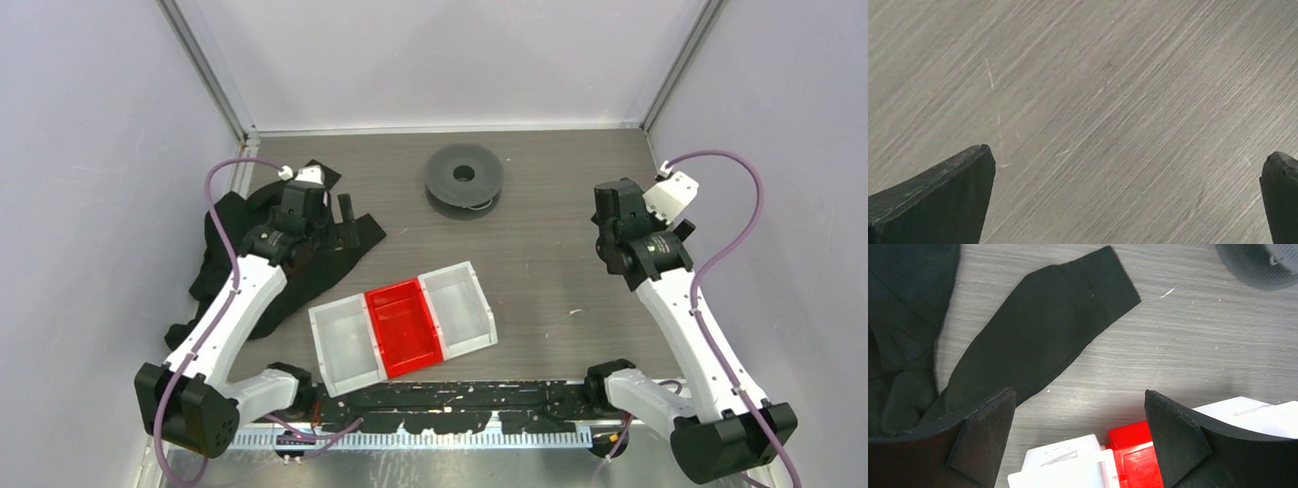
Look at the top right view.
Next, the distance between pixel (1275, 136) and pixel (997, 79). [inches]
9 inches.

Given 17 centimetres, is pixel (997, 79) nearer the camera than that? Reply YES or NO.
NO.

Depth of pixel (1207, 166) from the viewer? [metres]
0.37 metres.

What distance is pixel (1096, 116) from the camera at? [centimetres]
39 centimetres.

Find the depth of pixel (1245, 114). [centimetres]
37 centimetres.

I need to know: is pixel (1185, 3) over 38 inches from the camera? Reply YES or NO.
NO.

